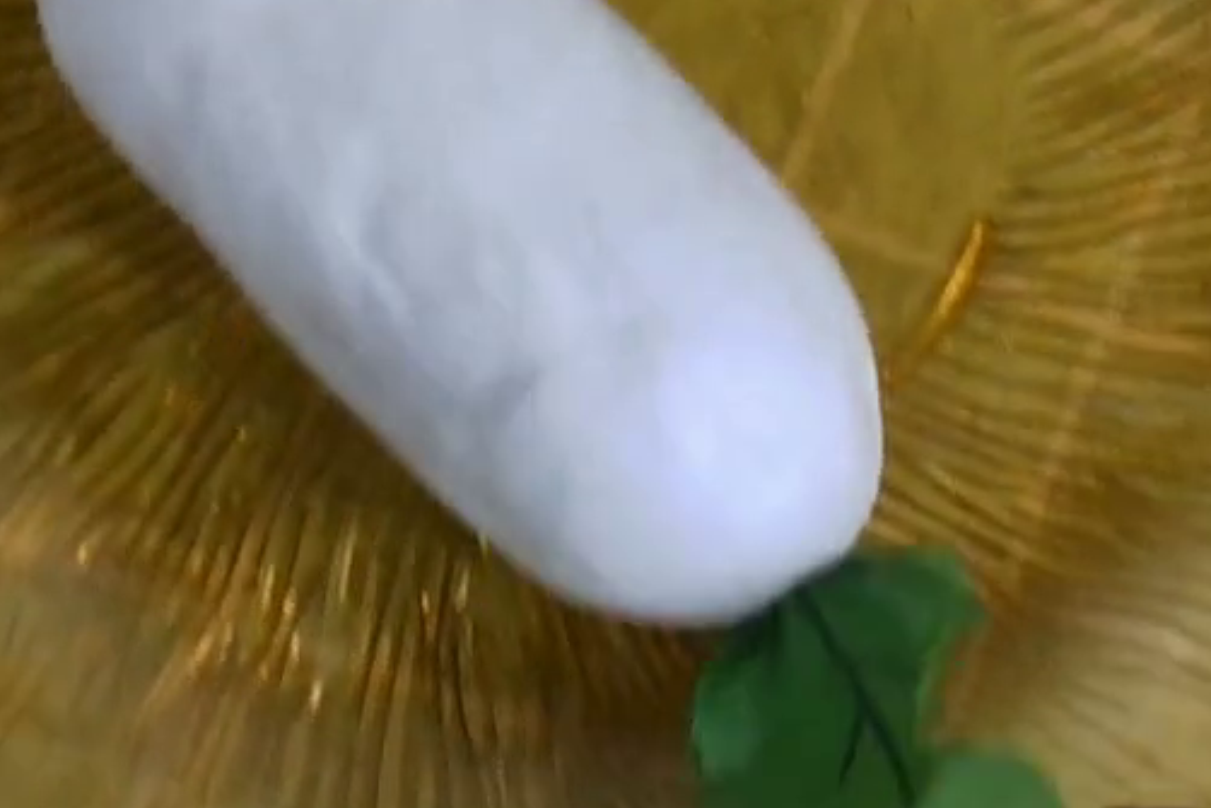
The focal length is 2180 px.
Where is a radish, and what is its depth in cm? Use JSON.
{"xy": [498, 223], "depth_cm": 24.3}
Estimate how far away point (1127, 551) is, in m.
0.291
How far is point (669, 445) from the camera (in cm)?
24.7
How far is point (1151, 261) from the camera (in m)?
0.297
